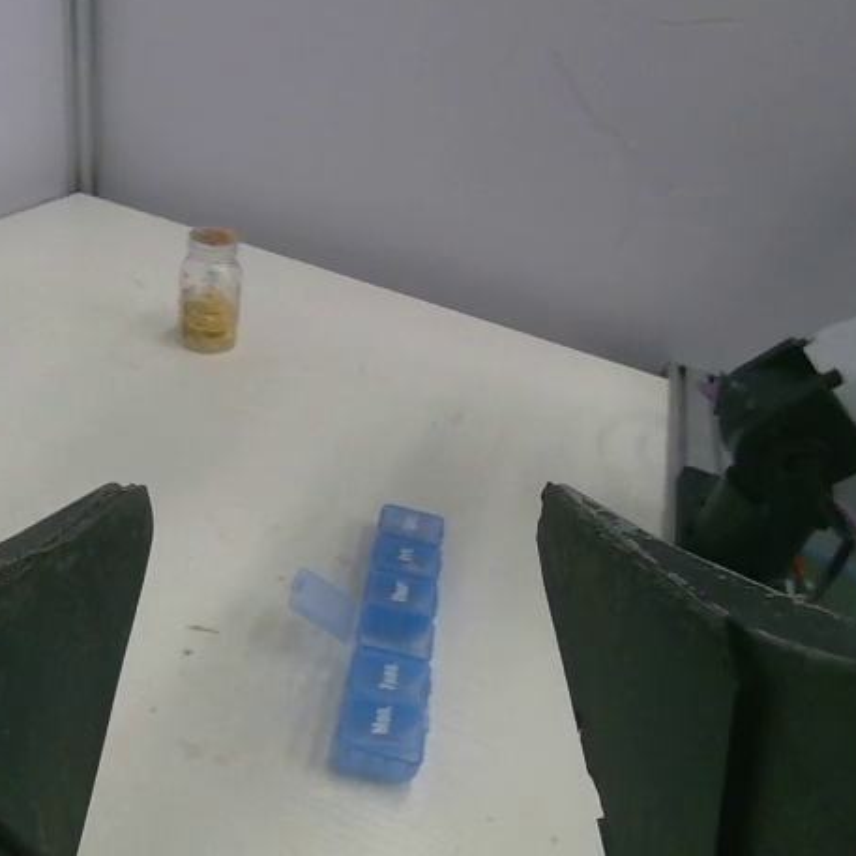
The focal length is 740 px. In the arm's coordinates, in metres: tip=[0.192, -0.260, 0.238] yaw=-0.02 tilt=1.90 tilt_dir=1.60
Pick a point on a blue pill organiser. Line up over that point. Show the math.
Blue pill organiser: pixel (379, 744)
Where the gripper would land: below the picture
Gap right in the picture ≈ 0.044 m
Gap up in the picture ≈ 0.080 m
Picture right, in the arm's axes = (cos(yaw), sin(yaw)) = (cos(-0.02), sin(-0.02)) = (1.000, -0.020)
Picture up, in the arm's axes = (-sin(yaw), cos(yaw)) = (0.020, 1.000)
Move = gap right × picture right + gap up × picture up = 0.044 × (1.000, -0.020) + 0.080 × (0.020, 1.000) = (0.046, 0.079) m
New position = tip + move = (0.192, -0.260) + (0.046, 0.079) = (0.238, -0.181) m
Length of the move = √(0.046² + 0.079²) = 0.091 m
Lined up already (within 0.02 m)? 0.091 ≥ 0.02, so no
